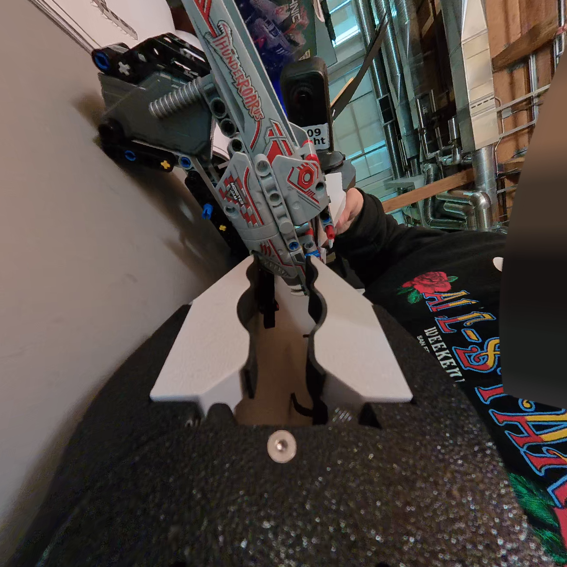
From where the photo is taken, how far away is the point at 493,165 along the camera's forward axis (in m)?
3.04

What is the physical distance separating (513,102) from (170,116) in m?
4.34

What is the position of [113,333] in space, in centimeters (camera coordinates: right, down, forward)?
(-6.7, 2.0, 9.3)

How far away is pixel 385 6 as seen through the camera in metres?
4.24

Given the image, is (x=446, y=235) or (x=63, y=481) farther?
(x=446, y=235)

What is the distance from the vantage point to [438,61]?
3.96 m

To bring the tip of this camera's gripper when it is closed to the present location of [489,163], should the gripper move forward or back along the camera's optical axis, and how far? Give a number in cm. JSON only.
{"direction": "forward", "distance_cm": 287.4}

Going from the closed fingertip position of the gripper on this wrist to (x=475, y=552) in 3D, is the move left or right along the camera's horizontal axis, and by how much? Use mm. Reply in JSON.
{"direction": "right", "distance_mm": 30}

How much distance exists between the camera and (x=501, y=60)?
2.75 metres

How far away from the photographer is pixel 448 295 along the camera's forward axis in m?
0.28

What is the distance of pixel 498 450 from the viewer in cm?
17.5

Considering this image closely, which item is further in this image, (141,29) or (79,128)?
(141,29)

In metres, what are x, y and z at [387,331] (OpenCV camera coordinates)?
(0.037, 0.017, 0.084)

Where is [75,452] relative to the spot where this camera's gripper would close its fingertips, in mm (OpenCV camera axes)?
(-46, 52, -100)

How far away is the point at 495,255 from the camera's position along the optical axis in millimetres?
303

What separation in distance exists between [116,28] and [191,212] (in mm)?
115

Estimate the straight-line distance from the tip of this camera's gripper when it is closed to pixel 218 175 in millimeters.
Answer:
61

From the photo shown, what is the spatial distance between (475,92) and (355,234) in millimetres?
3866

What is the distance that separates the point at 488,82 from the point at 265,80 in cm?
416.4

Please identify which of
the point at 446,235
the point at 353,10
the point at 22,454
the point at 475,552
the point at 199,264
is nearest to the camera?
the point at 475,552

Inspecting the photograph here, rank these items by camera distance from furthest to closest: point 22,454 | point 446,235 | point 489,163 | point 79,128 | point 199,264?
point 489,163, point 446,235, point 199,264, point 79,128, point 22,454

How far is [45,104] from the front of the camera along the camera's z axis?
0.314ft

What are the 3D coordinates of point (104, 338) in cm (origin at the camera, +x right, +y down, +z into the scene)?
(-6.7, 2.1, 9.0)

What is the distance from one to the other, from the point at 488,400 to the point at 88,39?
358 mm

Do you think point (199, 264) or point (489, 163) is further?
point (489, 163)

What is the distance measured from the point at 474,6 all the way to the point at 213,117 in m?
4.22

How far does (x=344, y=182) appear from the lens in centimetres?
22.7
